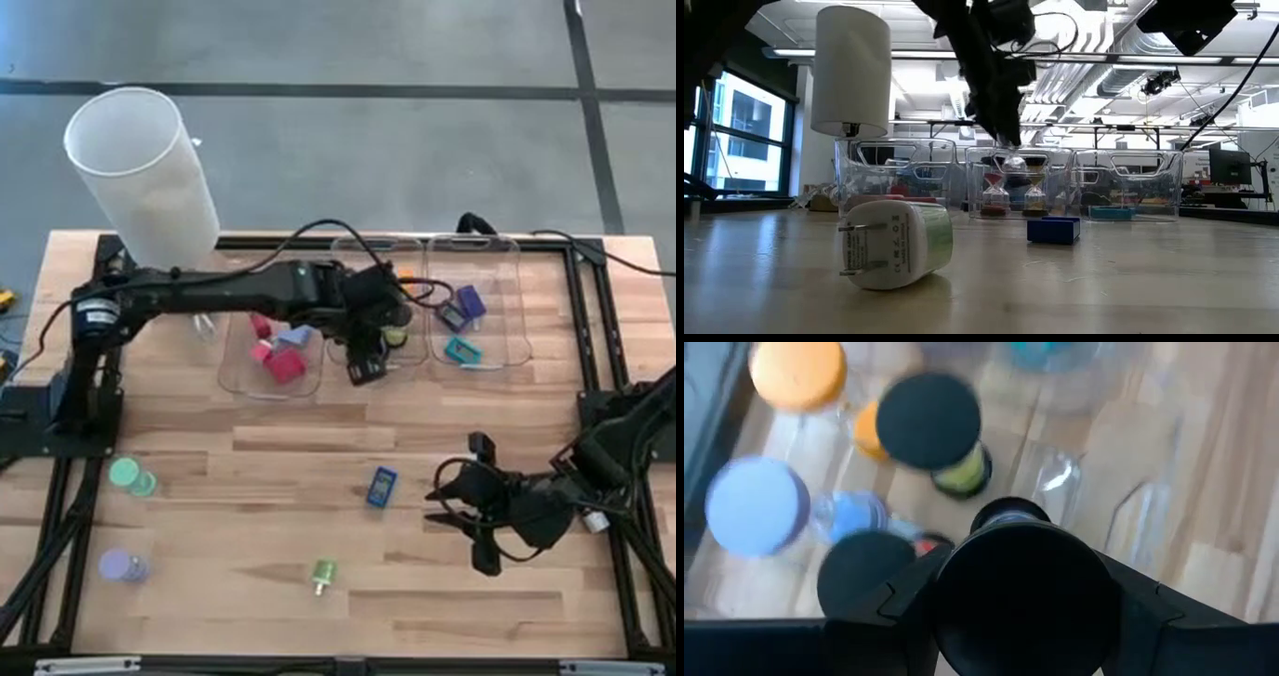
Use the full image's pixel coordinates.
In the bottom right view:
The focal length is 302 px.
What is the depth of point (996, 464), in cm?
22.9
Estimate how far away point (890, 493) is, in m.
0.234
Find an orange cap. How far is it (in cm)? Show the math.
Position in the image: (795, 372)
Edge pixels: (751, 377), (846, 377)
Apparent span = 846 − 751 = 95 px
Real span ≈ 4.3 cm
Distance from the camera = focal length × real span / apparent span = 302 × 4.3 / 95 = 13.7 cm
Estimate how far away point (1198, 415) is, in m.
0.220
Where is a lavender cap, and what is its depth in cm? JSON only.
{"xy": [755, 504], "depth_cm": 13.0}
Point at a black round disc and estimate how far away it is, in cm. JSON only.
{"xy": [1023, 588], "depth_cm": 7.4}
